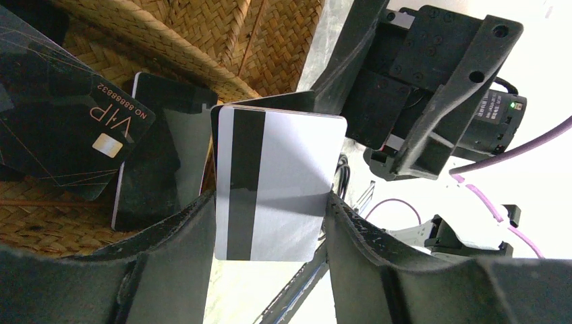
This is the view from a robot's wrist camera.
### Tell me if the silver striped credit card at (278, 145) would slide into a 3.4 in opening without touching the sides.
Yep

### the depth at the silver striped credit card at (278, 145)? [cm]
Around 13 cm

